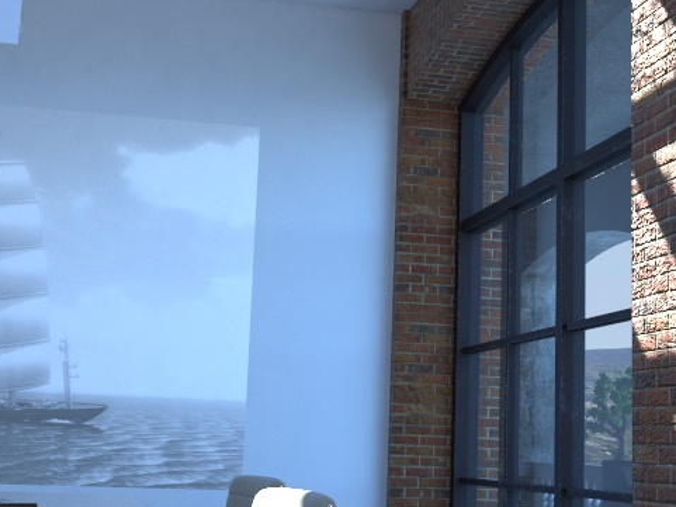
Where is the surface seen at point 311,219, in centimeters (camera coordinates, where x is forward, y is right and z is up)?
(823, -18, 22)

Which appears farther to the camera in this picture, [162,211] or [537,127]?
[162,211]

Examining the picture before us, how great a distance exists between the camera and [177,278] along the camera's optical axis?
800 centimetres

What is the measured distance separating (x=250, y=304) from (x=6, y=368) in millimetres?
1566

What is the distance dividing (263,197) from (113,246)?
1.02 metres

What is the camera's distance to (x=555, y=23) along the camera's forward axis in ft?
22.8

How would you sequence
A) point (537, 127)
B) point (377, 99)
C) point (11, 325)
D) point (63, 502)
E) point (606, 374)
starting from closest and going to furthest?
point (63, 502) < point (606, 374) < point (537, 127) < point (11, 325) < point (377, 99)

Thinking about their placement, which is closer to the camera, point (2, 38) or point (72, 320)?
point (2, 38)

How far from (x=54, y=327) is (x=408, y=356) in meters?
2.26

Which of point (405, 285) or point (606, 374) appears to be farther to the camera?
point (405, 285)

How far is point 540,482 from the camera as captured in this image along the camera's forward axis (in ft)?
22.1

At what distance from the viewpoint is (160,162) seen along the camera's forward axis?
8.09m

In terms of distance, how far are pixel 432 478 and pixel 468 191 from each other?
6.22ft

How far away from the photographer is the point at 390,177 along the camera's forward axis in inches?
330

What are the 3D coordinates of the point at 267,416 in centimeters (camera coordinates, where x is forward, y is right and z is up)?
(799, -45, -104)

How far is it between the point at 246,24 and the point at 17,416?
2.94 metres

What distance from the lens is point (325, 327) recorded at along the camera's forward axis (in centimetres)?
815

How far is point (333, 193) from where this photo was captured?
27.2 feet

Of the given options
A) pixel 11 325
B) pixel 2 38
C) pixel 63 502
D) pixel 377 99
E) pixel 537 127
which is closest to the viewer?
pixel 63 502

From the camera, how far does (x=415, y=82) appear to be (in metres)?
8.18

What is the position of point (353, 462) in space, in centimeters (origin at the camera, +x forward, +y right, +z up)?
(806, 10, -135)

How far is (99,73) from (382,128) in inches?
75.2

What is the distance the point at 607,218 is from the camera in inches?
239
